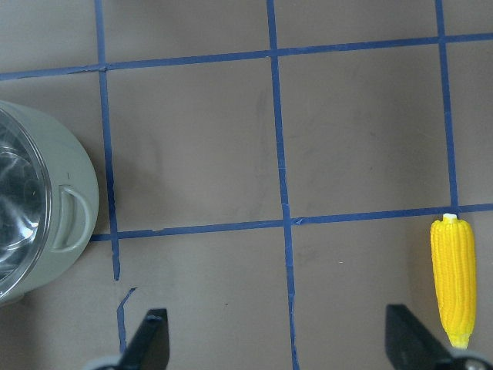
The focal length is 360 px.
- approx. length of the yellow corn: 18.0 centimeters.
